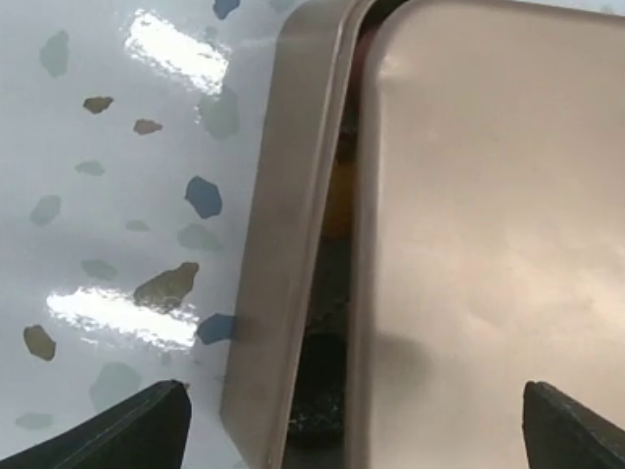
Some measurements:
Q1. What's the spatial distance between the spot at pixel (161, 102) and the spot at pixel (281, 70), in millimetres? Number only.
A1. 42

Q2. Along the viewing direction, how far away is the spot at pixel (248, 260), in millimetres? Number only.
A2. 238

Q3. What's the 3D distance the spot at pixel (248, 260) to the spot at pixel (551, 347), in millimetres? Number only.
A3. 114

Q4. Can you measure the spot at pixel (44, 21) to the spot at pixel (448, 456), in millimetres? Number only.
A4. 179

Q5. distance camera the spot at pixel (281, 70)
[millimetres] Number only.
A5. 229

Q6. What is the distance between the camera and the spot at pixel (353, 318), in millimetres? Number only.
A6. 173

